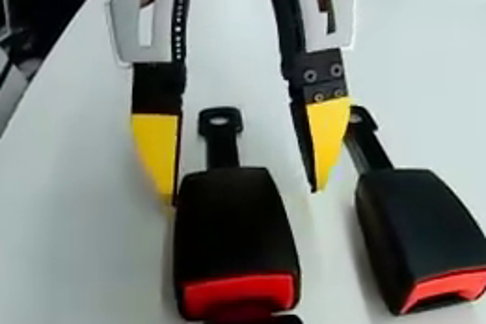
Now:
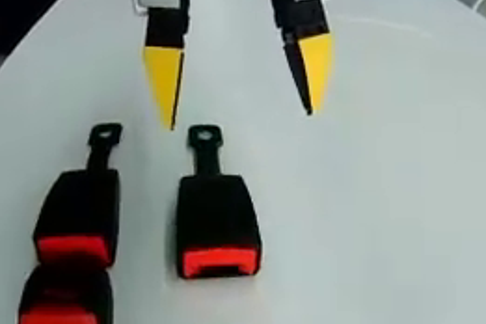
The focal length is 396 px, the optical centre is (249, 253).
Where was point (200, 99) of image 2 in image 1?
hidden
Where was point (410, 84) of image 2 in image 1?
out of view
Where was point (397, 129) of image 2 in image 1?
out of view
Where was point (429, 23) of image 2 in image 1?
out of view
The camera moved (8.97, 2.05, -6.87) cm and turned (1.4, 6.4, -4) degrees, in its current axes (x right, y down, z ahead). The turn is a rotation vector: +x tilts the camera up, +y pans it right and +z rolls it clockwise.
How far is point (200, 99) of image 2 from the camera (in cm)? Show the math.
In image 1: hidden, so can't triangulate
Estimated depth ≈ 37.0 cm
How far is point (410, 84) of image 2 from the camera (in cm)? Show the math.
In image 1: out of view, so can't triangulate
Estimated depth ≈ 45.4 cm
